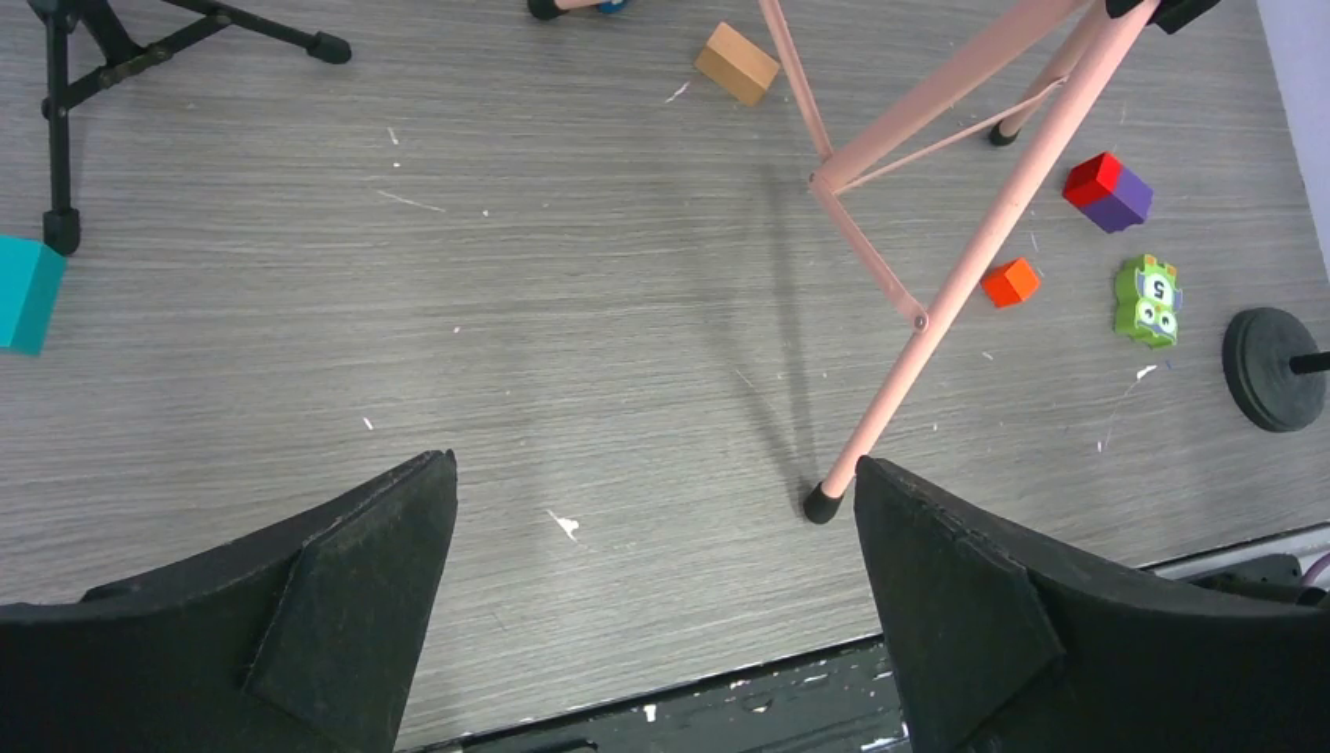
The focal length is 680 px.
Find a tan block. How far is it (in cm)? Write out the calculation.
Position in the image: (737, 65)
Endpoints: (706, 42), (769, 89)
Size in pixels = sqrt((769 - 706)^2 + (89 - 42)^2) = 79 px
True size ≈ 5.2 cm
Depth = focal length * true size / size in pixels = 680 * 5.2 / 79 = 44.8 cm
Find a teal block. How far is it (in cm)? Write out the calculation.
Position in the image: (29, 289)
Endpoints: (33, 240), (33, 355)
Size in pixels = 355 - 240 = 115 px
True size ≈ 5.4 cm
Depth = focal length * true size / size in pixels = 680 * 5.4 / 115 = 31.9 cm
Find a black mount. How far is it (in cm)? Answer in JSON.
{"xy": [63, 94], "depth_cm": 30.8}
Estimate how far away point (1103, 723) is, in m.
0.066
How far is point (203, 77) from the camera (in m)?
0.363
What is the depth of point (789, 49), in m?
0.440
